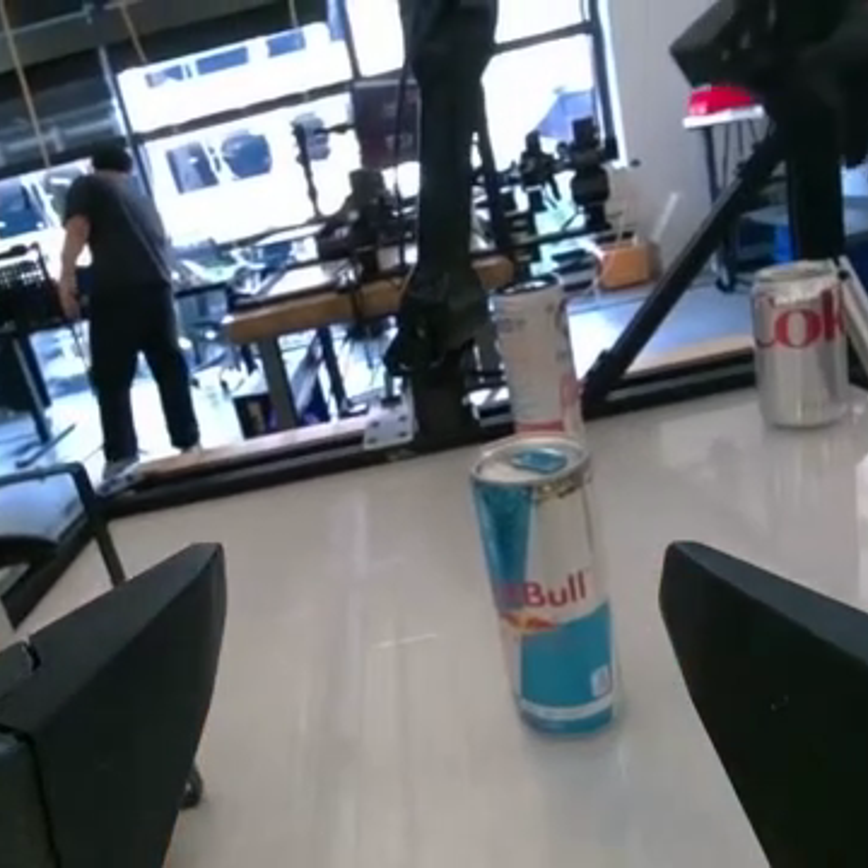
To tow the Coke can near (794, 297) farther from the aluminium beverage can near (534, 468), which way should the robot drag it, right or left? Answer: right
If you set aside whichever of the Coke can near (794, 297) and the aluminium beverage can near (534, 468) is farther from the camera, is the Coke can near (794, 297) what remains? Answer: no
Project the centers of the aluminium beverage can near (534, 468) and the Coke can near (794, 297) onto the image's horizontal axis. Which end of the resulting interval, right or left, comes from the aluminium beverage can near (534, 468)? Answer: left
